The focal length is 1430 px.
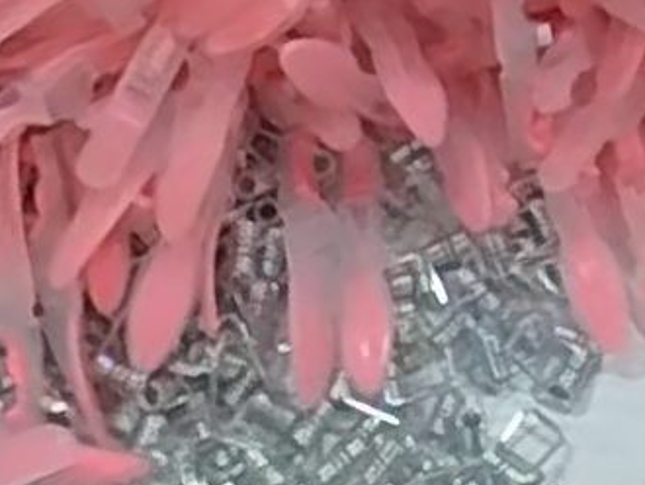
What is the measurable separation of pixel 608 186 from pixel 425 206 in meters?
0.052

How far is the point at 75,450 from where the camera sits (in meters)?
0.341

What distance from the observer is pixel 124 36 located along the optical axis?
35.6cm

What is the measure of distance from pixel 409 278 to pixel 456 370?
30mm

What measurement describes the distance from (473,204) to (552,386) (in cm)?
5.2

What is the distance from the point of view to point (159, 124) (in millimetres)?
358

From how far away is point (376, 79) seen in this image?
0.377 meters

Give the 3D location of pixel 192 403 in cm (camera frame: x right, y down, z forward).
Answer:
(-3.3, 4.1, 36.7)

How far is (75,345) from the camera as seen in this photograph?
358mm

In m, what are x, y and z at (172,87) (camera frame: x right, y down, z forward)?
(-0.037, -0.038, 0.359)

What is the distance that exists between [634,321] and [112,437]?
141 millimetres

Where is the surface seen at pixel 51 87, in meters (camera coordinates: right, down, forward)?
(-0.066, -0.038, 0.356)

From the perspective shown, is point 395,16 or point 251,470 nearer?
point 251,470

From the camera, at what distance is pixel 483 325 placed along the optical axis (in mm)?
376

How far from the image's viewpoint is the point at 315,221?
0.381 meters

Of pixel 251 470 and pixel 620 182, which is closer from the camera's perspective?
pixel 251 470

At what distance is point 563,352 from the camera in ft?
1.223

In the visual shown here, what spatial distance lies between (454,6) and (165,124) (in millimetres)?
90

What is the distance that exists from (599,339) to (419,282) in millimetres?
51

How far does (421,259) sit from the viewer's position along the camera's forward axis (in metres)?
0.389
